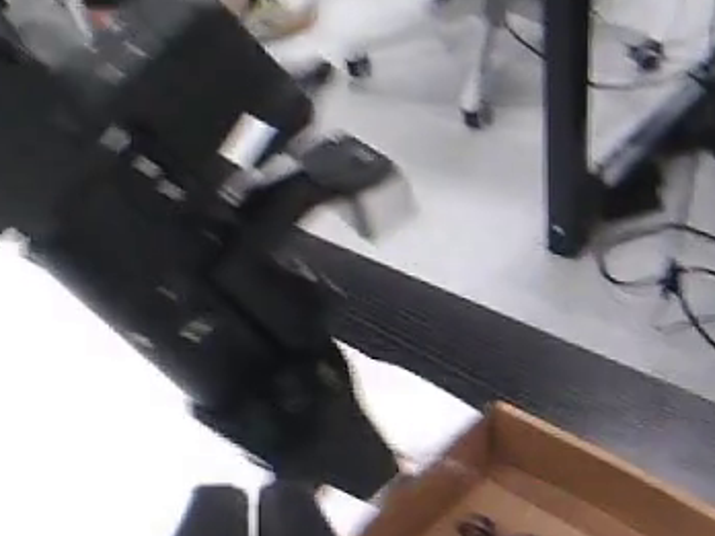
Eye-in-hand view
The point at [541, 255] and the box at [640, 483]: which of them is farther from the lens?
the point at [541, 255]
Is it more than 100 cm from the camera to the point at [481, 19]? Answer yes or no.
yes
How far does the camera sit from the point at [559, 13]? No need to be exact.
146 cm
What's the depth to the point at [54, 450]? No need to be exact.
63 cm
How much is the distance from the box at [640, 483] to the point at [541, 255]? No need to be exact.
127 cm
